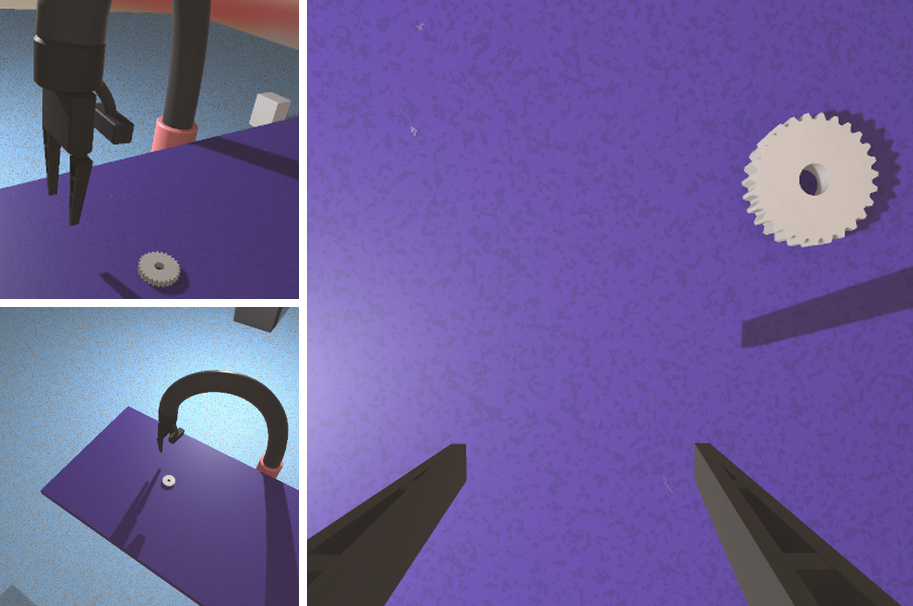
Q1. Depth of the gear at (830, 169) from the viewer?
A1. 14.5 cm

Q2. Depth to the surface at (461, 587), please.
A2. 15.5 cm

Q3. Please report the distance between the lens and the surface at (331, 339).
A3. 14.7 cm

